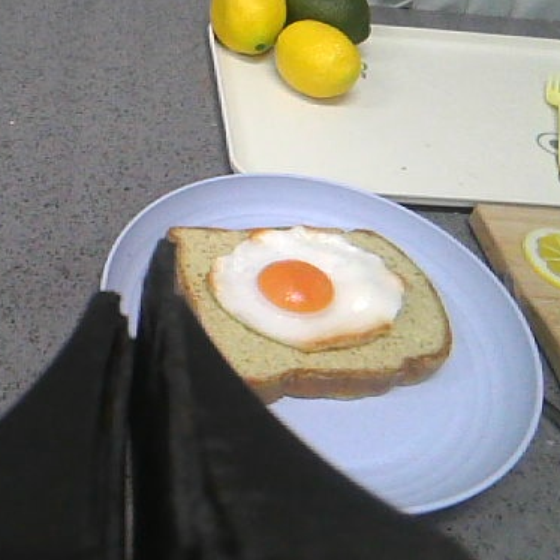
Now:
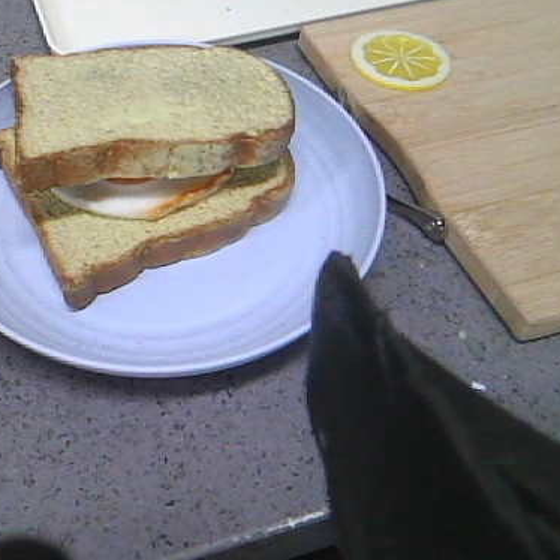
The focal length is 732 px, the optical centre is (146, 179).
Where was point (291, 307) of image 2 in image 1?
[426, 477]
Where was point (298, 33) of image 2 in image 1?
[471, 209]
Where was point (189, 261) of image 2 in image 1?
[328, 400]
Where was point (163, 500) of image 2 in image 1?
out of view
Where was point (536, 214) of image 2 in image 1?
out of view
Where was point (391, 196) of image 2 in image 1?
[545, 397]
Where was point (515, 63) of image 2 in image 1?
out of view
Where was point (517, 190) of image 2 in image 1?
out of view
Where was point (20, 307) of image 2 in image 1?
hidden
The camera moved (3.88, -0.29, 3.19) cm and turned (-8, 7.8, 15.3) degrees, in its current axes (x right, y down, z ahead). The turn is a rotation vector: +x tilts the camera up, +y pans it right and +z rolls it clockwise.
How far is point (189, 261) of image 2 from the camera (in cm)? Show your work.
Same point in image 1: (328, 400)
Lens distortion: small
With the camera's turn undone = (328, 400) rotated by (8, -7.8, -15.3) degrees = (258, 249)
Parallax in x = 258 - 189 = 69 px
Pixels from centre = 258 - 146 = 112 px
Depth = (focal length * move right - pixels from centre * move ahead) / parallax = (732 * 3.88 - 112 * 3.19) / 69 = (2840.16 - 357.28) / 69 = 2482.88 / 69 = 36.0 cm
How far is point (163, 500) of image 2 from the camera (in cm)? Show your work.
Same point in image 1: out of view, so can't triangulate
Depth: about 28.3 cm
